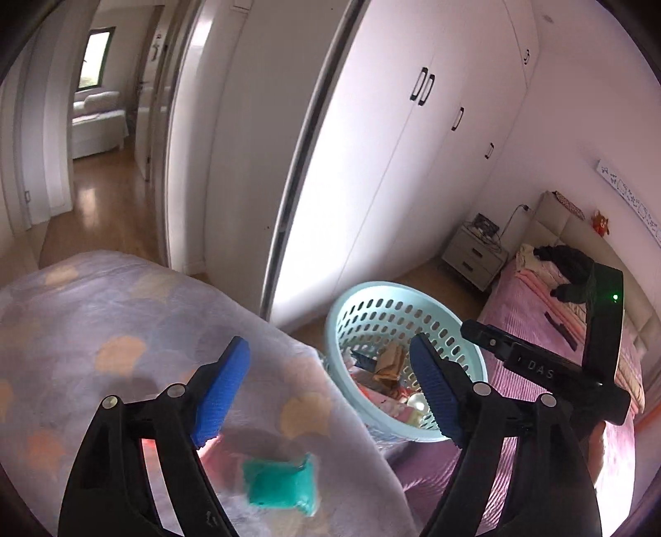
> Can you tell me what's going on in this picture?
A black two-fingered gripper with blue pads hovers near a small green item on a patterned cover, with a basket of odds and ends, white wardrobes and a pink bed in the room beyond.
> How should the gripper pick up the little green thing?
Pinch it gently between the pads.
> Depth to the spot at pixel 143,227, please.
roughly 137.6 cm
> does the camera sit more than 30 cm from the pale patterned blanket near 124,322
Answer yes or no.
no
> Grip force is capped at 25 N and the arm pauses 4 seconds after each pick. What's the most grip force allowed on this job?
25 N
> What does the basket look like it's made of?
Plastic
